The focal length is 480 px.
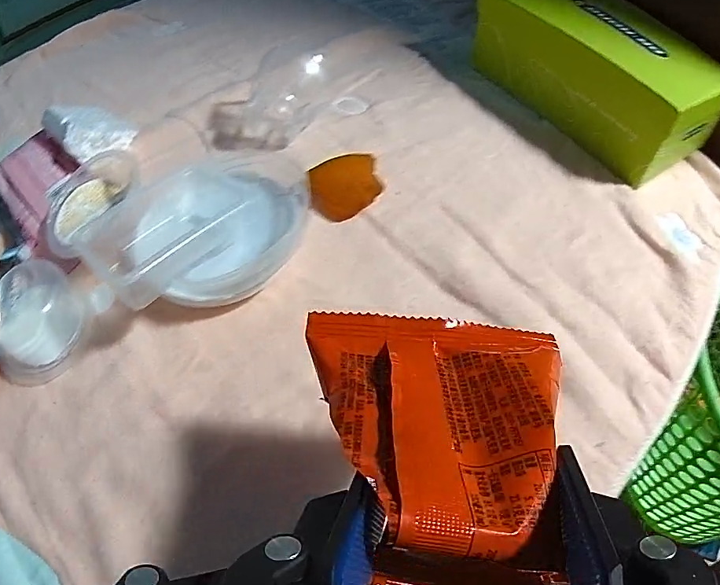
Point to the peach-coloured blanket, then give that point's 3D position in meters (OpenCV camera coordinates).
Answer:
[467, 243], at (0.063, -0.030, 0.284)

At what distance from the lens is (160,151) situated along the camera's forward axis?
1.064 ft

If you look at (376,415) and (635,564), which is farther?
(376,415)

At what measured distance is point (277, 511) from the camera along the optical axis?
19.2 centimetres

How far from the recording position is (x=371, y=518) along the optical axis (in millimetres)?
94

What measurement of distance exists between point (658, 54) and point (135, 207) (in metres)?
0.386

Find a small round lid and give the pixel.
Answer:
(38, 333)

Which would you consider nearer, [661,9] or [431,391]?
[431,391]

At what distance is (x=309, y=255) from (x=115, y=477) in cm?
15.7

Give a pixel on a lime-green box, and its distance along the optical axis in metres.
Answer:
[604, 74], 0.300 metres

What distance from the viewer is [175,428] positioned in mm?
211

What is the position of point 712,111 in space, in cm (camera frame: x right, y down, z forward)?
(27.9, -16.1, 30.2)

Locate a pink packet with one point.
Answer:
[27, 188]

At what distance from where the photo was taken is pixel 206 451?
20.6cm

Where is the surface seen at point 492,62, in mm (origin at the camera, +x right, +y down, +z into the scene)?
(111, -214, 397)

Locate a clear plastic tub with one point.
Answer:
(215, 231)

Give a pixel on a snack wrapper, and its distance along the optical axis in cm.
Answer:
(447, 432), 10.5 cm

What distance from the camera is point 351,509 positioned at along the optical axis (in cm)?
8.8

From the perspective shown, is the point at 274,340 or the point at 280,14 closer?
the point at 274,340

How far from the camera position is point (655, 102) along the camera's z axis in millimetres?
274

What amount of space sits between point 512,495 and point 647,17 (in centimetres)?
45.1

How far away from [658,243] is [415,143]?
0.621ft

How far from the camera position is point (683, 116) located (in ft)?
0.882
